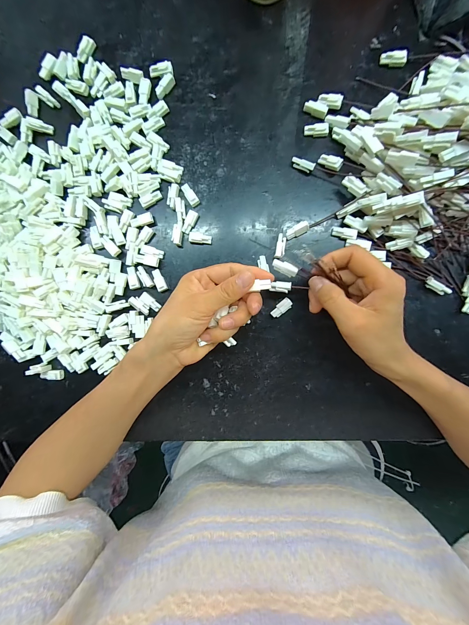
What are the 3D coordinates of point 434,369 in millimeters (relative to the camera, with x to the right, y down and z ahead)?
(186, 53, 230)

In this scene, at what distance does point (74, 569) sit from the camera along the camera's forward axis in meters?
0.193

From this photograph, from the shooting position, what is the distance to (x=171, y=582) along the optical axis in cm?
17.4

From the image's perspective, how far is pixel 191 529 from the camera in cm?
21.0

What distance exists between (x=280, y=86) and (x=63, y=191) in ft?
0.893

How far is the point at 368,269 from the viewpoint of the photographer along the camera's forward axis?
0.680ft

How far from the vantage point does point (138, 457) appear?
1076 millimetres

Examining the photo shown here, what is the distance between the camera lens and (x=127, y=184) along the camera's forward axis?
0.898 feet

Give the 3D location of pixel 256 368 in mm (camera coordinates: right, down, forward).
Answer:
(25, 63, 281)

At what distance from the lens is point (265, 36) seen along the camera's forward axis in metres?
0.276

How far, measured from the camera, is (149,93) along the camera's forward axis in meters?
0.275

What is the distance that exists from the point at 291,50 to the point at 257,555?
0.484m

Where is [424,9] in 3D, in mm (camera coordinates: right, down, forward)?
(202, -321, 263)

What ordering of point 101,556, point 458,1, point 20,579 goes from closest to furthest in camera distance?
point 20,579 → point 101,556 → point 458,1

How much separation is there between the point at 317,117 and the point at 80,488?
47.1 cm

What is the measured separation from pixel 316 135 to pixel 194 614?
41.8cm

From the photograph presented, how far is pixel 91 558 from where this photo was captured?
0.690 feet

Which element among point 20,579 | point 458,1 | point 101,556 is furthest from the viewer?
point 458,1

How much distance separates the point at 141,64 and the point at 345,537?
19.89 inches

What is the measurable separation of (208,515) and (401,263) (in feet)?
1.042

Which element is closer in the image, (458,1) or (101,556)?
(101,556)

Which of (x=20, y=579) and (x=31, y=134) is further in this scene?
(x=31, y=134)
